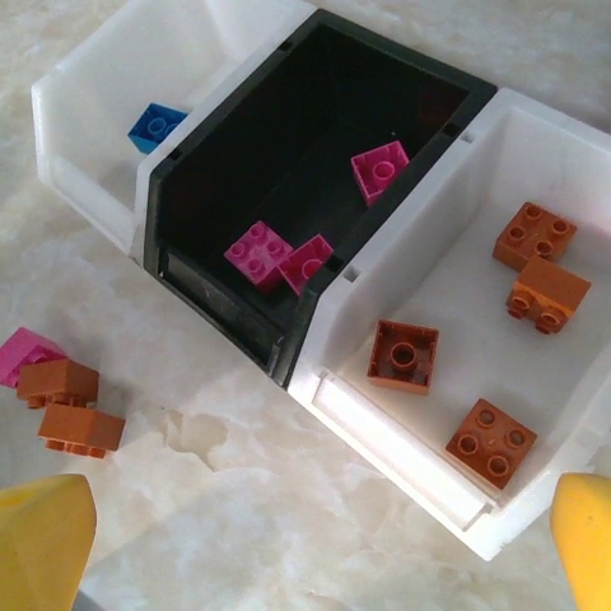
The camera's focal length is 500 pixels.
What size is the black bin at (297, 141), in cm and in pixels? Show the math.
Actual size: about 18.3 cm
Opposite edges: (196, 311), (389, 39)
Size in pixels = sqrt((389 - 196)^2 + (311 - 39)^2) = 334 px
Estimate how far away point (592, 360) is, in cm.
26.1
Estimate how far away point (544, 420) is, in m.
0.256
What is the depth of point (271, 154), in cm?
31.7
